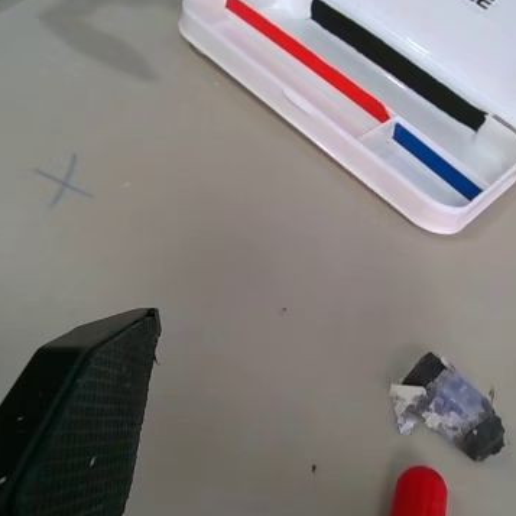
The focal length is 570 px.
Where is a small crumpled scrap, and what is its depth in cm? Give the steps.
Location: (451, 409)
Edges: (403, 378), (491, 455)
Size in pixels = sqrt((491 - 403)**2 + (455 - 378)**2) = 117 px
Actual size ~ 4.1 cm
Depth = focal length * actual size / size in pixels = 570 * 4.1 / 117 = 20.0 cm
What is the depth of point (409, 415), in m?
0.213
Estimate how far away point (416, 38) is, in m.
0.323
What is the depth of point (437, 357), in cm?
21.6
